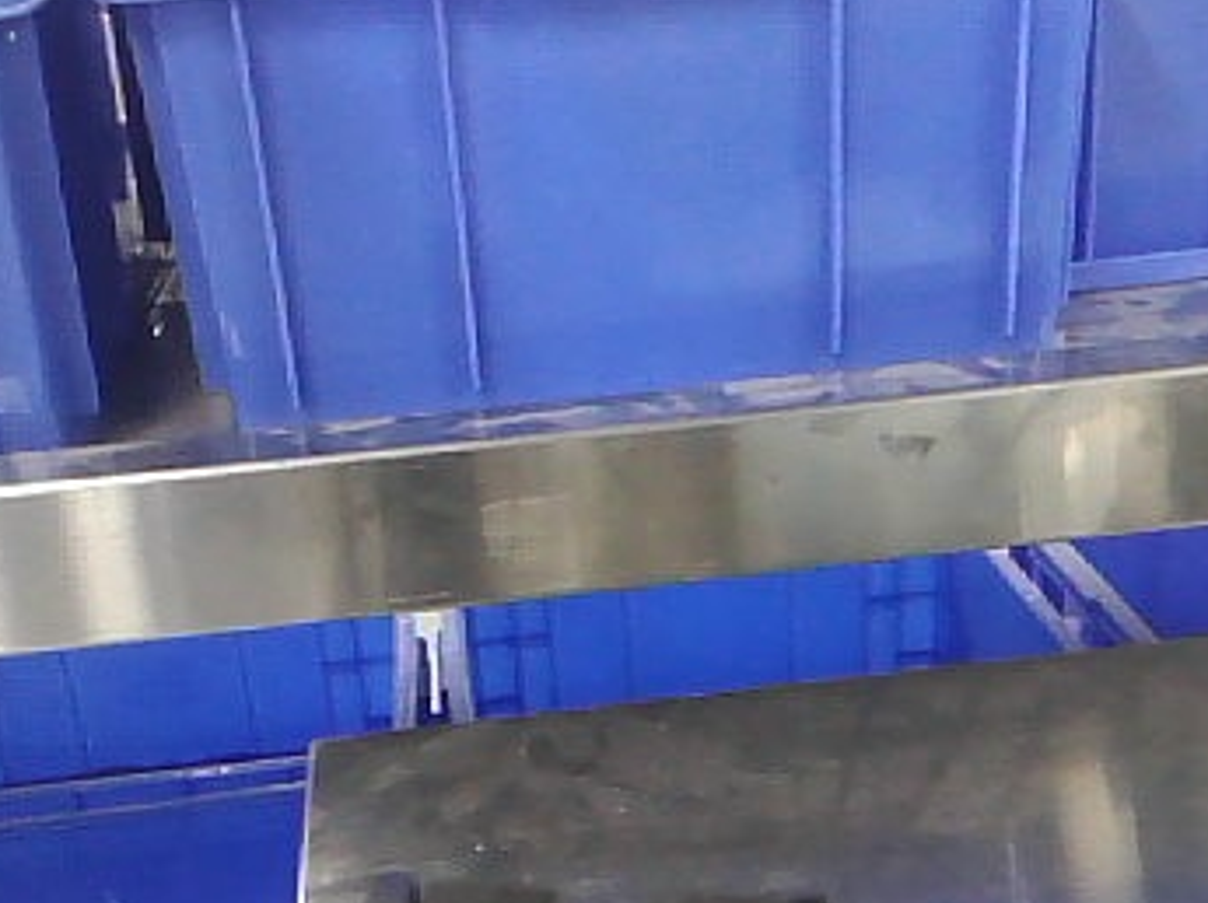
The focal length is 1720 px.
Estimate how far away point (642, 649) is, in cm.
127.0
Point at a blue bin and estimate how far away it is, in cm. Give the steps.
Position in the image: (495, 159)
Edges: (165, 180), (1083, 68)
Size in the image = √((1083 - 165)² + (180 - 68)²) = 925 px
True size ≈ 32.5 cm
Depth = focal length × true size / size in the image = 1720 × 32.5 / 925 = 60.4 cm
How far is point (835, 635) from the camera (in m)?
1.278
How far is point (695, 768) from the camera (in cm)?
57.5
